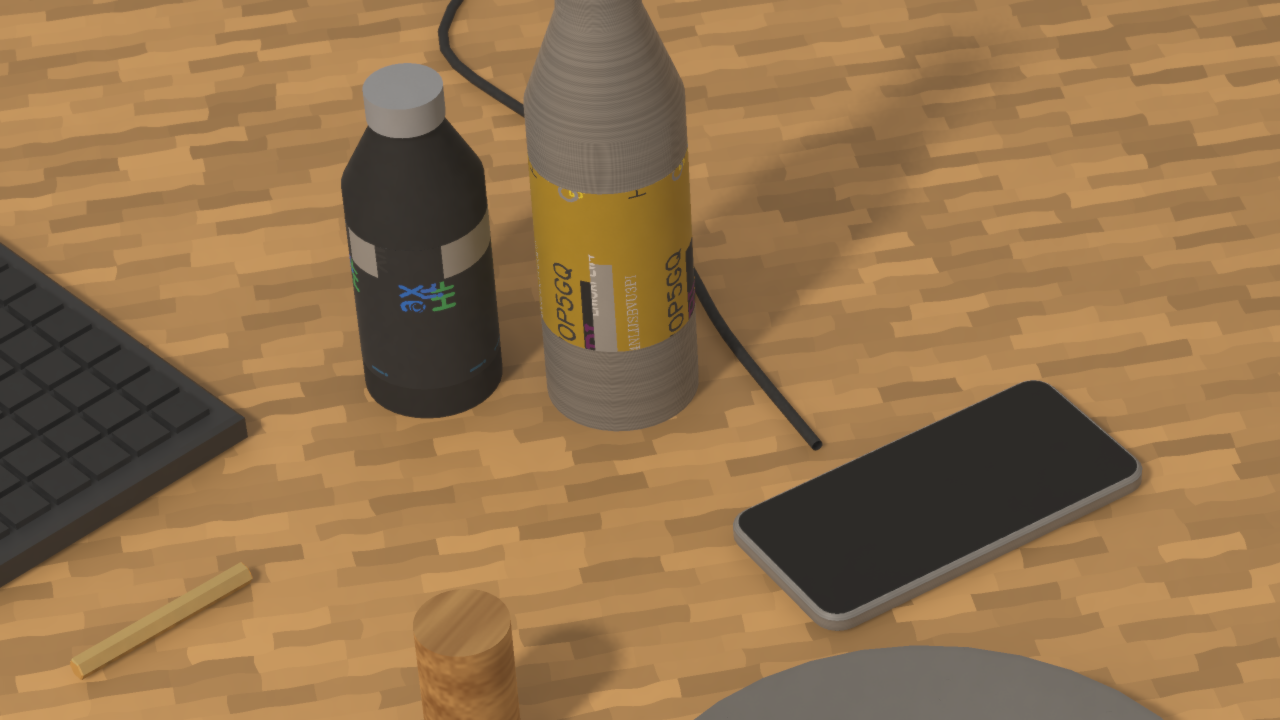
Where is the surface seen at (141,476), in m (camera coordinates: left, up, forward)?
(0.190, -0.044, 1.372)

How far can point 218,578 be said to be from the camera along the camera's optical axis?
1.33 m

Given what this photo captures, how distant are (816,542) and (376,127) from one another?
0.736 feet

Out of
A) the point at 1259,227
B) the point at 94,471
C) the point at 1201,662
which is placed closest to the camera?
the point at 1201,662

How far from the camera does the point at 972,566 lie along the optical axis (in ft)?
4.35

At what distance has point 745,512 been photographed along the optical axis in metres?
1.35

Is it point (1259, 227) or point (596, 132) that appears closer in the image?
point (596, 132)

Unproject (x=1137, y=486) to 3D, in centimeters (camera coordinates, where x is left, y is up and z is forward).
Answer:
(-18.7, -4.8, 135.6)

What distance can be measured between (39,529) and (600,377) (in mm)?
220

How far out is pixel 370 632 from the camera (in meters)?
1.32

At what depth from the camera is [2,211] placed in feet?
5.01

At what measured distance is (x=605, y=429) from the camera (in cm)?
139.9

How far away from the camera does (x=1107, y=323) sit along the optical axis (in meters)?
1.44

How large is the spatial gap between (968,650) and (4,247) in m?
0.46

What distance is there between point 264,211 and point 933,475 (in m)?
0.33

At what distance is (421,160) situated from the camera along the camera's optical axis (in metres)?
1.34
